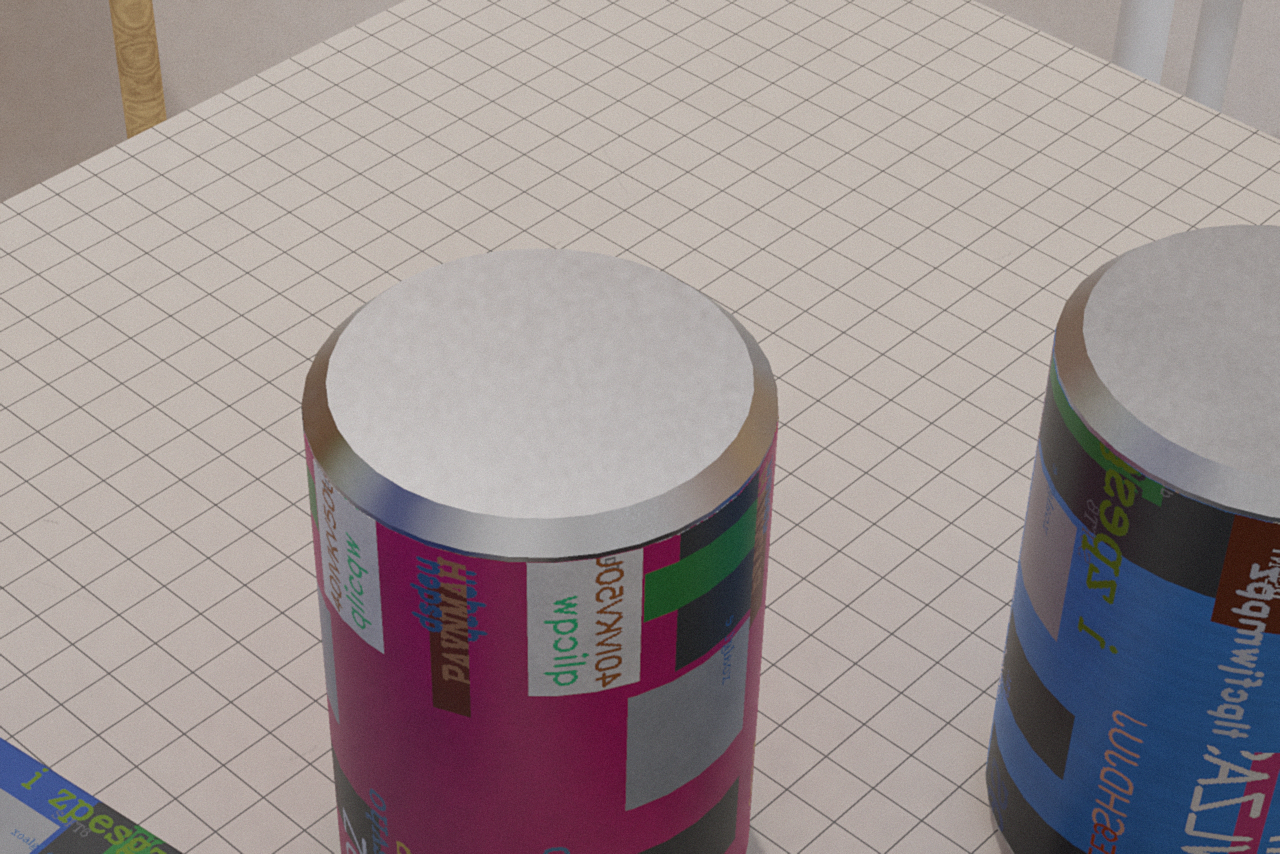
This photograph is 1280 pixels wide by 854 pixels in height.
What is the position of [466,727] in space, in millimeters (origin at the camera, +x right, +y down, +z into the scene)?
(-27, 46, 387)

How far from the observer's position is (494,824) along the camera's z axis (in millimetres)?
401

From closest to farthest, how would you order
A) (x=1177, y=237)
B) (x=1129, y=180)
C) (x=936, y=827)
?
(x=1177, y=237) → (x=936, y=827) → (x=1129, y=180)

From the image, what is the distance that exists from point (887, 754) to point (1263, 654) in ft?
0.341

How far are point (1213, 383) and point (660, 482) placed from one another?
89 mm

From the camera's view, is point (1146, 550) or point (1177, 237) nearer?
point (1146, 550)

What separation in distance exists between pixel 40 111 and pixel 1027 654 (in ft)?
5.072

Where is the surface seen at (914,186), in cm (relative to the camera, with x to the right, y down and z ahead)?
(6.8, -6.0, 62.1)

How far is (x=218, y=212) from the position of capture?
60.7 centimetres

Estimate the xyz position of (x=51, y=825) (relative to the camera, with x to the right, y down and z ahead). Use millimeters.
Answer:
(-79, 54, 338)

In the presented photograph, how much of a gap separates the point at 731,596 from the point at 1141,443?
67 mm

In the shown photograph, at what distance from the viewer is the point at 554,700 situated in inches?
15.01

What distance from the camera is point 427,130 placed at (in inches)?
25.03

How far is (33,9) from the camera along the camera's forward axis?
6.468ft

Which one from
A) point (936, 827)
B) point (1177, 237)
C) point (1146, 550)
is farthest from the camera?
point (936, 827)

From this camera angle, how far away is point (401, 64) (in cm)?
65.9

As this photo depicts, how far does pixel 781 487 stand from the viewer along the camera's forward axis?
0.535 metres

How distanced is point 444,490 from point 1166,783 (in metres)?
0.134

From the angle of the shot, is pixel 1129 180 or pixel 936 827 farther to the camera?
pixel 1129 180

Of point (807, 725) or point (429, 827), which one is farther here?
point (807, 725)

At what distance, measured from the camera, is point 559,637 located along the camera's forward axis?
1.223ft

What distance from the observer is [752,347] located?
0.396m

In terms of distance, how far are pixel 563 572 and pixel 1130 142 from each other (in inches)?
12.57
